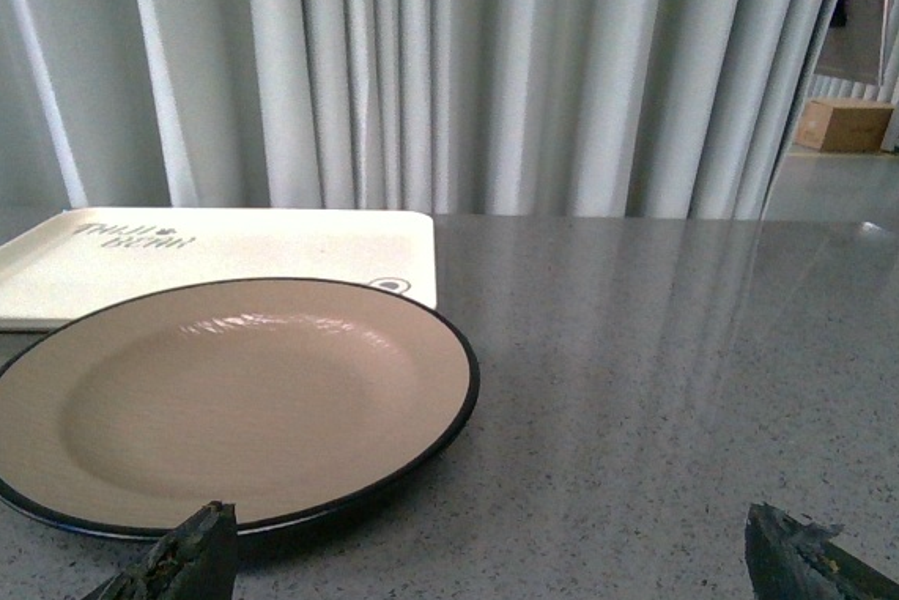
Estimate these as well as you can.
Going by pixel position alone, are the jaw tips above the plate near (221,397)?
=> No.
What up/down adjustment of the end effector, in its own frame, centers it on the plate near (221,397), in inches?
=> The up/down offset of the plate near (221,397) from the tool axis, in the gripper's own frame, is 4.1 inches down.
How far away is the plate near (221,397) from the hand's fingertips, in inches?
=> The straight-line distance between the gripper tips and the plate near (221,397) is 10.3 inches.
